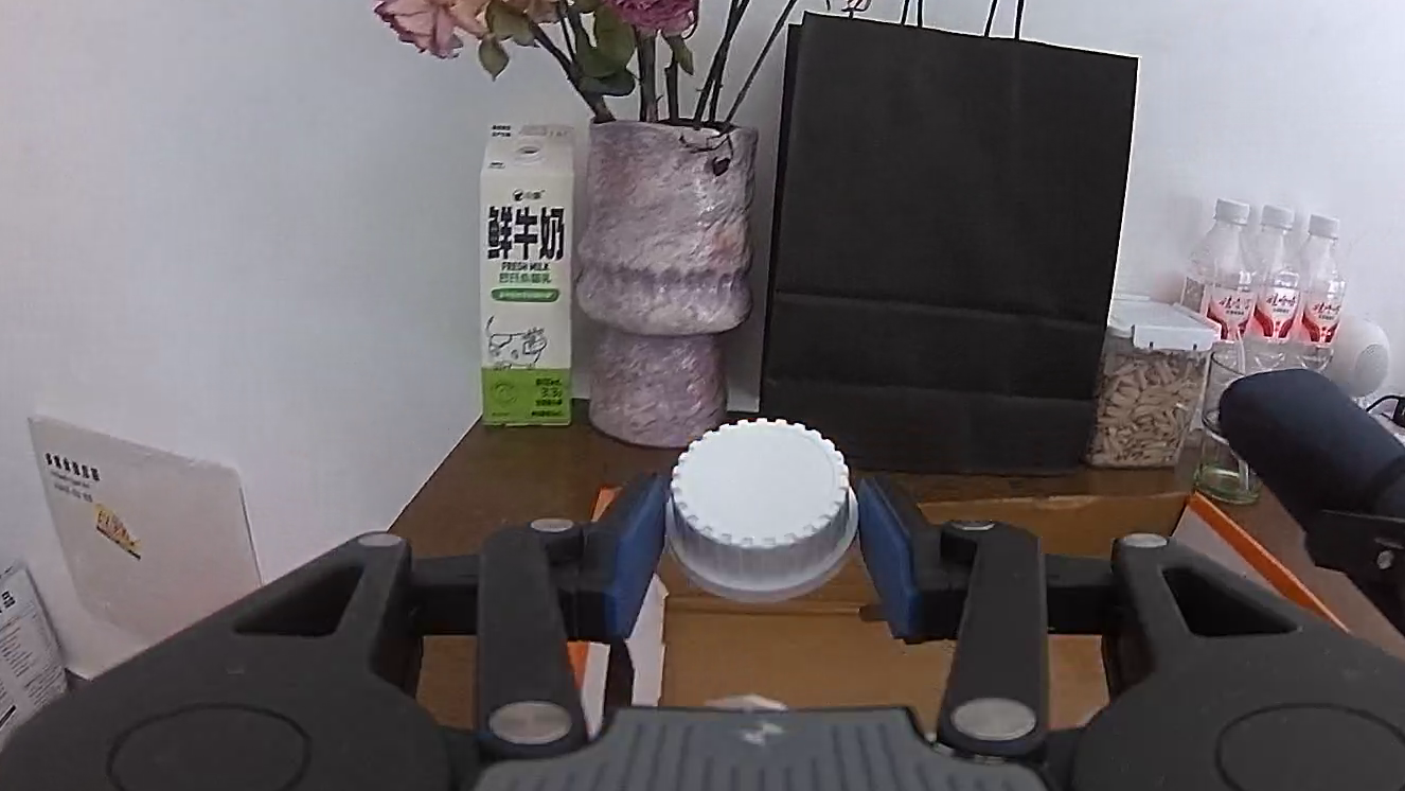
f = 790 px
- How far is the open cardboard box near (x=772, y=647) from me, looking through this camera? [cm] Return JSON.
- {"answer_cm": 36.4}
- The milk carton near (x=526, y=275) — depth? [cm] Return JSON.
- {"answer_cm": 57.1}
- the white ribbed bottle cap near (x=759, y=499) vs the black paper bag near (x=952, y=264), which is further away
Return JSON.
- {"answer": "black paper bag"}
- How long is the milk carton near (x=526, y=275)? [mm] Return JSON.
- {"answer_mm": 232}
